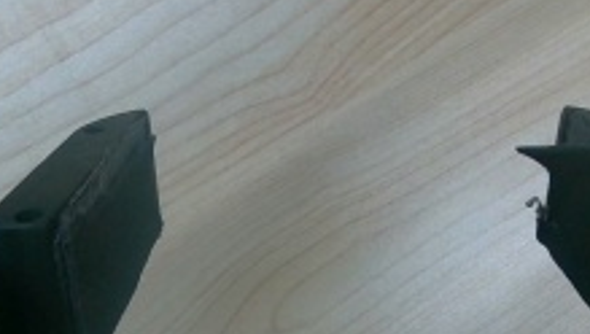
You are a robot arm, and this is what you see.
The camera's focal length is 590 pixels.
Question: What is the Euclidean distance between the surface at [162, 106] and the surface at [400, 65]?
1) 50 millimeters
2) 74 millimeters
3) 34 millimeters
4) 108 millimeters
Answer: 2

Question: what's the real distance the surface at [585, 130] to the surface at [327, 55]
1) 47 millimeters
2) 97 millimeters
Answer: 2

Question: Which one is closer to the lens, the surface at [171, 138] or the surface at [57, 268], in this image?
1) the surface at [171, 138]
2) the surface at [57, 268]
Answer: 2

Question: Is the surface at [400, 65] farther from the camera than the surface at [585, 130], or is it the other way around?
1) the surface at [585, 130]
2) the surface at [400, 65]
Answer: 2

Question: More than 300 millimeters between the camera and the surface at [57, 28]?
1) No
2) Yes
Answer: 1

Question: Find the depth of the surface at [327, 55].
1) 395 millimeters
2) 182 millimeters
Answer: 2

